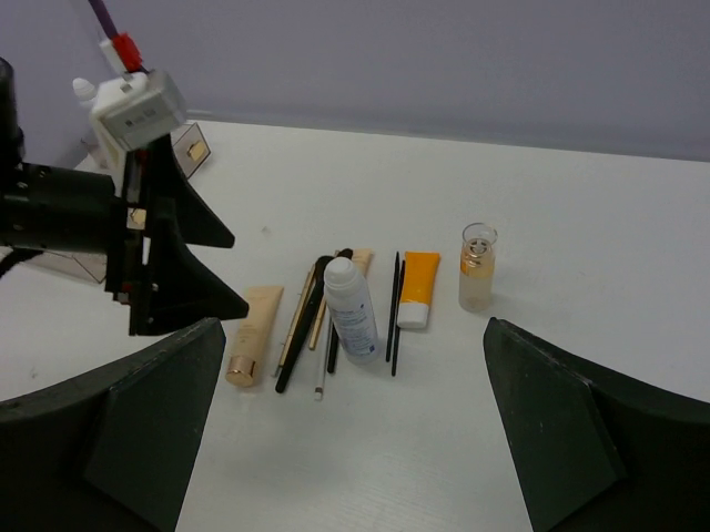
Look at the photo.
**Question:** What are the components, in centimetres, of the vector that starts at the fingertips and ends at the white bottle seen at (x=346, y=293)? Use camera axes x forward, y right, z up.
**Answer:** 24.9, -0.4, -0.5

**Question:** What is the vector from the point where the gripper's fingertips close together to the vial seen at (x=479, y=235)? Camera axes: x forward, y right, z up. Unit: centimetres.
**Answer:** 29.5, 13.1, 5.0

